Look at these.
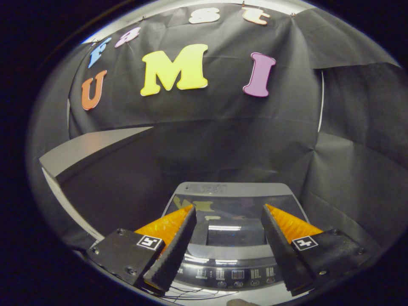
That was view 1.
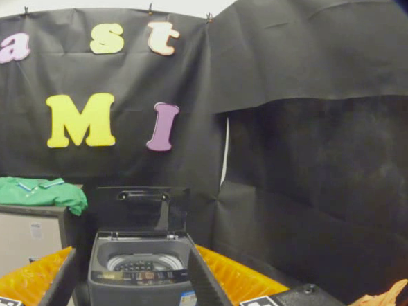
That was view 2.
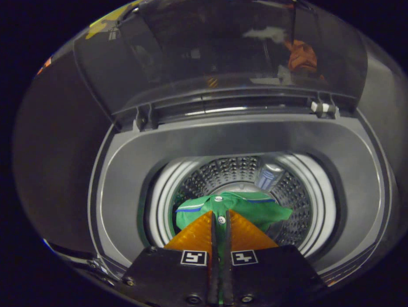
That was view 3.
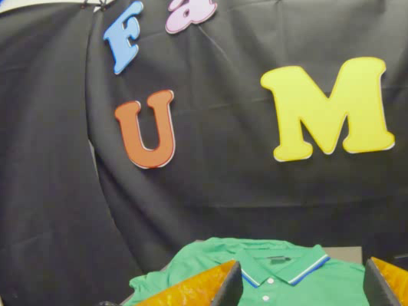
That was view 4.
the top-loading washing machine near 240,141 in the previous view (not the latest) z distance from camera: 15.9 cm
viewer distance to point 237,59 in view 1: 49.9 cm
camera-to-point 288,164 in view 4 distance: 71.7 cm
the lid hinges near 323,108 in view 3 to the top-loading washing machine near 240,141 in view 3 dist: 11.1 cm
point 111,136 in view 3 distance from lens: 17.9 cm
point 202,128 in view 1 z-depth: 66.7 cm
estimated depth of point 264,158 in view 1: 71.7 cm
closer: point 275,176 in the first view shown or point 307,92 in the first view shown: Point 307,92 in the first view shown
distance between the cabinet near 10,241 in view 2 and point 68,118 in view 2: 76.2 cm
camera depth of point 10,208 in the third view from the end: 42.3 cm
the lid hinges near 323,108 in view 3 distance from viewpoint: 11.3 cm
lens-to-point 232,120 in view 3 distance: 13.9 cm
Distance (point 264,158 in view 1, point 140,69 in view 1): 87.3 cm
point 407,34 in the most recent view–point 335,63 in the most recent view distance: 25.5 cm
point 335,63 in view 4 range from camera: 59.6 cm
